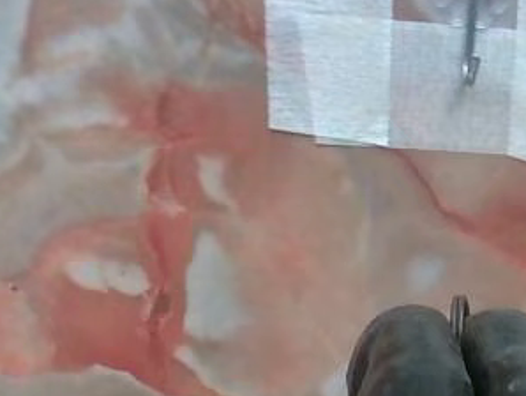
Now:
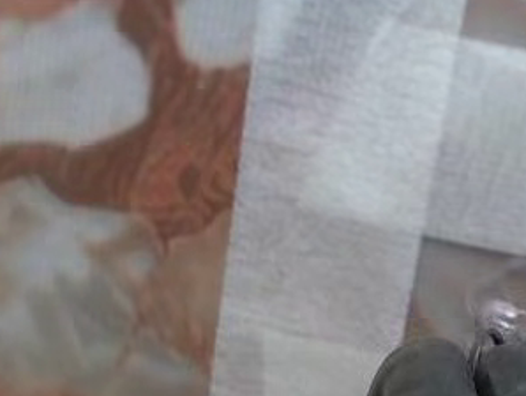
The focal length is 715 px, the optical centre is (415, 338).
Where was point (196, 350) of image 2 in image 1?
[253, 36]
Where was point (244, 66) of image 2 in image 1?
out of view
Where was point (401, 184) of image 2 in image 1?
out of view
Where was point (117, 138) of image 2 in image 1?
out of view
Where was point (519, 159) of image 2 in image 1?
out of view
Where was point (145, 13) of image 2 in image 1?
out of view
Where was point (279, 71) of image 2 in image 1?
out of view
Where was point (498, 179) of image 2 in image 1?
out of view
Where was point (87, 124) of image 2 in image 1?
out of view
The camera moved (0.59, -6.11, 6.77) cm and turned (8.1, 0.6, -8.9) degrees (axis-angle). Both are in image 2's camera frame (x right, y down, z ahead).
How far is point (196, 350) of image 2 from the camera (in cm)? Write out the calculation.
Same point in image 1: (253, 36)
Lens distortion: small
Corrected for the turn = (253, 36) rotated by (-8.1, -0.6, 8.9) degrees = (292, 128)
Disparity in y = 128 - 350 = -222 px
Pixels from centre = 128 - 338 = -210 px
Depth = (focal length × move down - pixels from centre × move ahead) / disparity = (715 × (-6.11) - (-210) × 6.77) / (-222) = (-4368.65 - (-1421.7)) / (-222) = -2946.95 / (-222) = 13.3 cm
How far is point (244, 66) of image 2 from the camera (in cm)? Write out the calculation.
Same point in image 1: out of view, so can't triangulate
Depth by eye ≈ 12.0 cm
